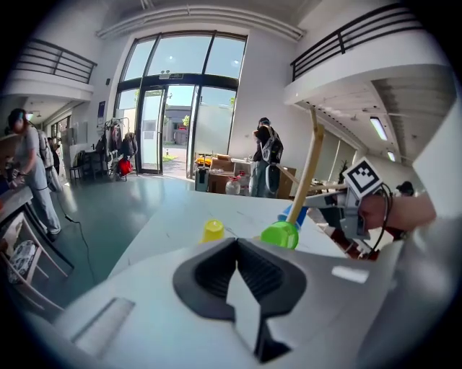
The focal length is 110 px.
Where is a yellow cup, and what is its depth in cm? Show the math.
Pixel: (213, 229)
Edges: (203, 230), (224, 230)
Span in pixels = 224 - 203 = 21 px
True span ≈ 5.0 cm
Distance = focal length * true span / span in pixels = 110 * 5.0 / 21 = 26.2 cm
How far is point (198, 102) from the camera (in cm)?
223.8
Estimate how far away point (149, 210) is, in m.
1.464
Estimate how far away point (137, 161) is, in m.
2.384
